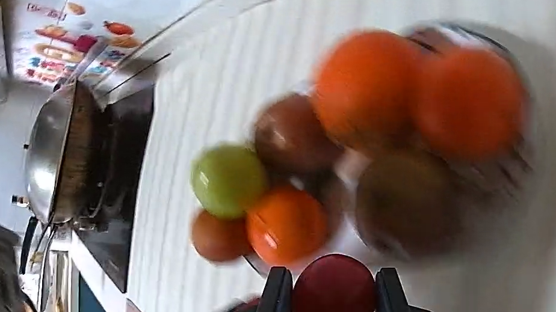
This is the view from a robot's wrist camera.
To be in the horizontal centre of the wrist-camera image, the metal wok would need to be nudged to the right.
toward the green apple, the camera-relative depth direction for the small dark red fruit seen at [333, 299]: farther
Left/right direction to push the green apple to the metal wok: left.
Toward the small dark red fruit seen at [333, 299], the metal wok must move in the image in this vertical direction: down.
The horizontal direction the small dark red fruit seen at [333, 299] must move in the image to reach the metal wok is left.
toward the orange seen at [287, 223], the camera-relative depth direction for the metal wok: closer
